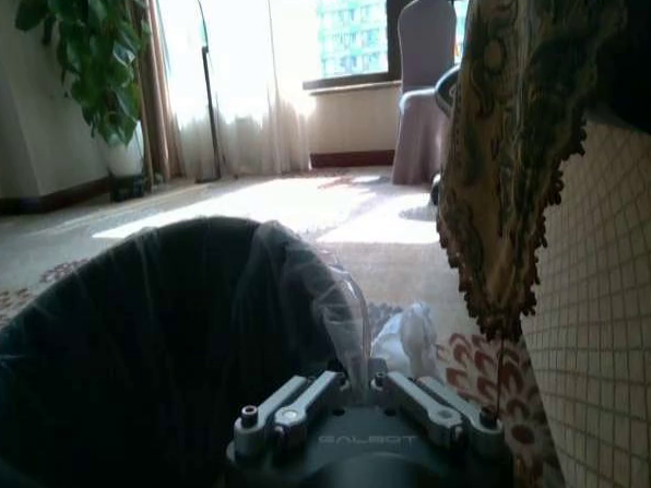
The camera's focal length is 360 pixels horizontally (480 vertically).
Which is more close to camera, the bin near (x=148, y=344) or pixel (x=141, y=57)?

the bin near (x=148, y=344)

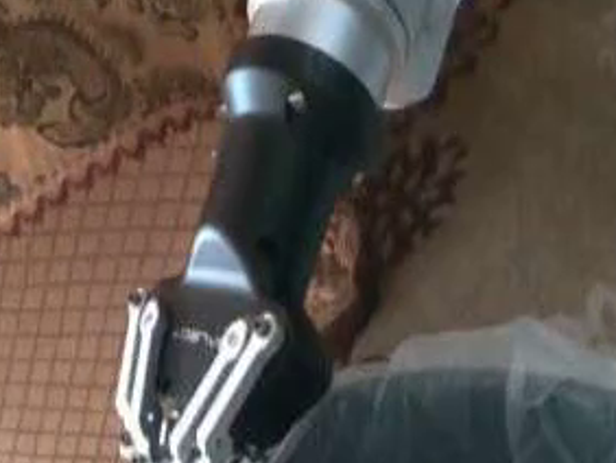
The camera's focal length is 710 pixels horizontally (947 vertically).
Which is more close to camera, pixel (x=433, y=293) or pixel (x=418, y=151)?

pixel (x=433, y=293)

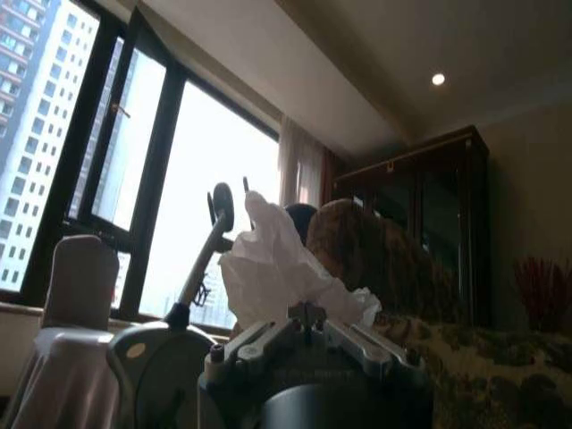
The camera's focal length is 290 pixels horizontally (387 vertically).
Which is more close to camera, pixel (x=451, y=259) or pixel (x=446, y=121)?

pixel (x=451, y=259)

